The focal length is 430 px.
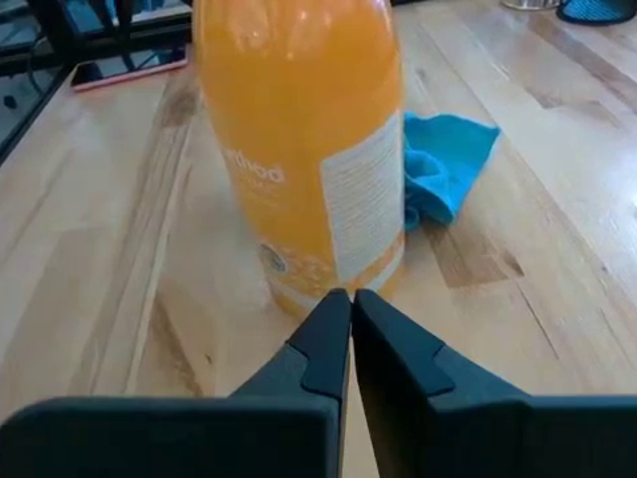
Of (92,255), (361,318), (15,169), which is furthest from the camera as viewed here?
(15,169)

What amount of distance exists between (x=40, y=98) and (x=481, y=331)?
1.949 ft

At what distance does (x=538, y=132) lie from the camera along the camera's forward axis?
359mm

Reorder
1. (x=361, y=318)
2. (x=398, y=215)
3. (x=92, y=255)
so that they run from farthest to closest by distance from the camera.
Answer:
1. (x=92, y=255)
2. (x=398, y=215)
3. (x=361, y=318)

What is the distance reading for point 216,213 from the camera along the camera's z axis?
341mm

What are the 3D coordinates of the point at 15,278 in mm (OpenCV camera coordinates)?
(-226, 29, 320)

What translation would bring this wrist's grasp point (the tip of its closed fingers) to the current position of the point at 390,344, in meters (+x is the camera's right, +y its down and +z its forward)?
(0.002, -0.001, -0.034)

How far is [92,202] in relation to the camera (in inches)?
14.73

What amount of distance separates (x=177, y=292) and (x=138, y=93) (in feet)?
1.094

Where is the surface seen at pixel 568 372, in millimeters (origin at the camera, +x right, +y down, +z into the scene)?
(126, 67, 216)

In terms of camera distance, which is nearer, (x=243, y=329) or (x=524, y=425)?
(x=524, y=425)

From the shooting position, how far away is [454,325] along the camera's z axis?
0.243 meters

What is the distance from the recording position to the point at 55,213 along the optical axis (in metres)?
0.372

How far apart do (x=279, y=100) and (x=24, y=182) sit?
375 mm

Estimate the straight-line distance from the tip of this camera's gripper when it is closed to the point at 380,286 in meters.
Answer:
0.136

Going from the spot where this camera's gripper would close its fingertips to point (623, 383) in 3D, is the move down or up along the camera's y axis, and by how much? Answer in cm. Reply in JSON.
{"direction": "down", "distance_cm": 5.1}

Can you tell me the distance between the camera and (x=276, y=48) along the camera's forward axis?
14.4 centimetres

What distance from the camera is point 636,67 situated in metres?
0.410

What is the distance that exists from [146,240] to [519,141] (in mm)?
307

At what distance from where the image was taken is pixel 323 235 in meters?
0.195

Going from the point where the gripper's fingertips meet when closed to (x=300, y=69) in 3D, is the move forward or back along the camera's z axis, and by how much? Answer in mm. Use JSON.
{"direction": "forward", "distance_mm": 38}

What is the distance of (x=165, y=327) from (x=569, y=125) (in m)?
0.352

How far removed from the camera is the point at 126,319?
10.99 inches

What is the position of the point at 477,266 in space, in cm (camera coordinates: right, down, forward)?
(9.9, 1.7, 27.0)

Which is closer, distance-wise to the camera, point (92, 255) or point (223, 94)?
point (223, 94)

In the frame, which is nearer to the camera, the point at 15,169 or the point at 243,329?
the point at 243,329

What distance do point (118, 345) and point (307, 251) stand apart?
0.477 ft
